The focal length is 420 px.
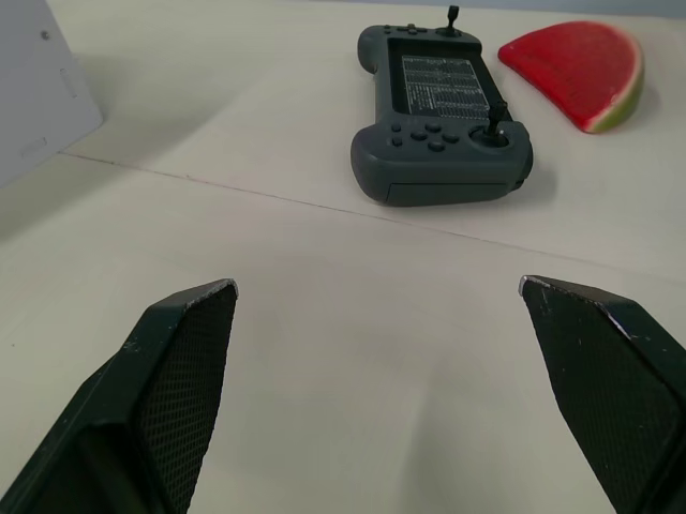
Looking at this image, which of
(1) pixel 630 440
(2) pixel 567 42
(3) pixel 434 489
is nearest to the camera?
(1) pixel 630 440

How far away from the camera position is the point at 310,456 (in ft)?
0.465

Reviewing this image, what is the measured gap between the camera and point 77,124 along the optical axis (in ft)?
0.980

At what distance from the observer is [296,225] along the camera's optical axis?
22.4 centimetres

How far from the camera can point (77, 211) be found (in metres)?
0.244

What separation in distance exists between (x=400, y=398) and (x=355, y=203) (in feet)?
0.372

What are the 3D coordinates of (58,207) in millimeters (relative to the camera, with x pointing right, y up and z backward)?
(-169, 29, -249)

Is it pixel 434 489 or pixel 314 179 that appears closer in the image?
pixel 434 489

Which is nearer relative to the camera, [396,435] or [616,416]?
[616,416]

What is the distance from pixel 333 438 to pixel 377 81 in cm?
23.2

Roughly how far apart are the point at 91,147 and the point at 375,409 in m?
0.266

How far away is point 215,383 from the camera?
0.279 ft

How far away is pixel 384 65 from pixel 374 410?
0.804 feet

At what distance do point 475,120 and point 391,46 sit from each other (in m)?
0.136

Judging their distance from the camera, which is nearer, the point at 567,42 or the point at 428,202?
the point at 428,202

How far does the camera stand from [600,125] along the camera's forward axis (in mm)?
270

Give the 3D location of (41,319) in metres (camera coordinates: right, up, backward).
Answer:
(-0.137, -0.029, -0.190)

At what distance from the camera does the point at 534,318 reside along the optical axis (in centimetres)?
9.8

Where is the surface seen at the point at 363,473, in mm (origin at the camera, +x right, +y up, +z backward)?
(7, -72, -140)

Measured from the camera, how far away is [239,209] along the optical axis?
0.237 m

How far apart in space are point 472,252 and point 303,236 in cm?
8.4

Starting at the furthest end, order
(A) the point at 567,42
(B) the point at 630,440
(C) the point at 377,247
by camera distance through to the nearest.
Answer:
(A) the point at 567,42
(C) the point at 377,247
(B) the point at 630,440

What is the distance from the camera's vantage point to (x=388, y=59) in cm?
31.1
